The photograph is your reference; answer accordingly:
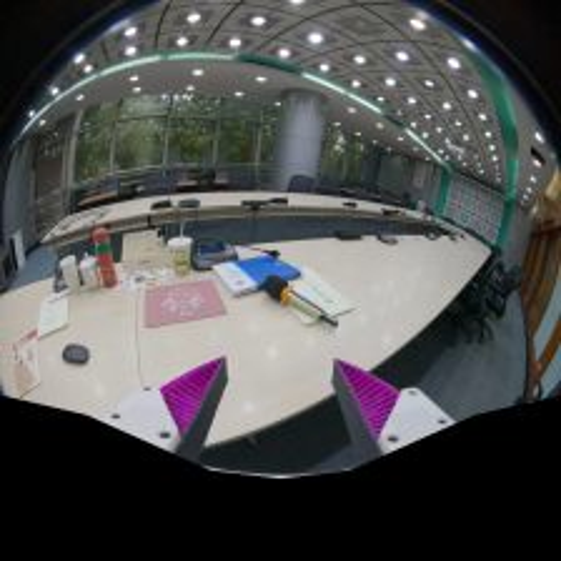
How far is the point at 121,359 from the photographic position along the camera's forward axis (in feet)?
1.348

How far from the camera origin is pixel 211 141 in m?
4.597

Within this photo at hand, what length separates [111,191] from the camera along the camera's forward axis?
3089 mm

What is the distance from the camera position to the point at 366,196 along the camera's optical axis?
13.172 feet

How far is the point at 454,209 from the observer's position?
628.1 centimetres

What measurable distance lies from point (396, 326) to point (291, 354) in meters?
0.401

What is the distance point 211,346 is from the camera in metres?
0.520

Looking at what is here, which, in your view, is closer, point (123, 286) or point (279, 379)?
point (279, 379)

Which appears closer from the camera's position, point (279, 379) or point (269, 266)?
point (279, 379)

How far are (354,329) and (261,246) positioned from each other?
0.675 meters

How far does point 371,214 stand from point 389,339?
277.7 centimetres

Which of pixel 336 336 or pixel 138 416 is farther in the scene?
pixel 336 336

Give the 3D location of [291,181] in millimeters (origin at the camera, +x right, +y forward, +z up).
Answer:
(198, 3716, 1789)

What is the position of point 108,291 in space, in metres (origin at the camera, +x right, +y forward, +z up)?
(-0.639, 0.623, -0.044)

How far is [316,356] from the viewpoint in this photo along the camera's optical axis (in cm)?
53.7

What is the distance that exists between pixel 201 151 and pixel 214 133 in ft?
1.889

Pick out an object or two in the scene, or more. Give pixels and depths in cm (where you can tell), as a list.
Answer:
- red container (103, 264): 59.3 cm
- mouse (76, 354)
- pink mat (184, 304): 64.4 cm
- large white table (301, 351): 54.6 cm

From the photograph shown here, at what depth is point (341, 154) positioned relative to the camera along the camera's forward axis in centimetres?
698.4
